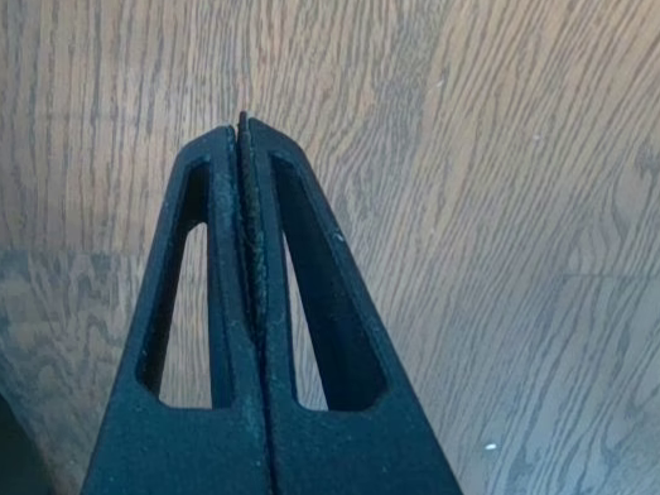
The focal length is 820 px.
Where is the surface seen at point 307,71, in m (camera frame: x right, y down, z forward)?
(-0.014, -0.093, 0.425)

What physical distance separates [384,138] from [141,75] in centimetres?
14.1

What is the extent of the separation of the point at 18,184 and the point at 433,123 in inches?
9.34

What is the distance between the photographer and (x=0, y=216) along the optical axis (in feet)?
1.479

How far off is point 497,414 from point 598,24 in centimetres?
31.9

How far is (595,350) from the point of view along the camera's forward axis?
0.616 m

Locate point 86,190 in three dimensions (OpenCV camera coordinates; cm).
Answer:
(-14.1, -3.3, 44.9)

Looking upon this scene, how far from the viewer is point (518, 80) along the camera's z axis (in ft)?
1.489

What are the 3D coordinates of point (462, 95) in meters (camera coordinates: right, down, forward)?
(0.069, -0.083, 0.454)

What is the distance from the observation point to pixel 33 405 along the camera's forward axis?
0.566 m

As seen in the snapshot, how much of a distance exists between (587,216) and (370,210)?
0.134 meters

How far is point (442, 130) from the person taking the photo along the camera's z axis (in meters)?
0.468

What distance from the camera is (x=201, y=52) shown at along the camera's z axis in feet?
1.333

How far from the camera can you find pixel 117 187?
452 millimetres

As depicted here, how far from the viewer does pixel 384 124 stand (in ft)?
1.499

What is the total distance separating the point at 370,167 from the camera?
1.559 ft

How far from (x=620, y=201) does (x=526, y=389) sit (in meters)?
0.173
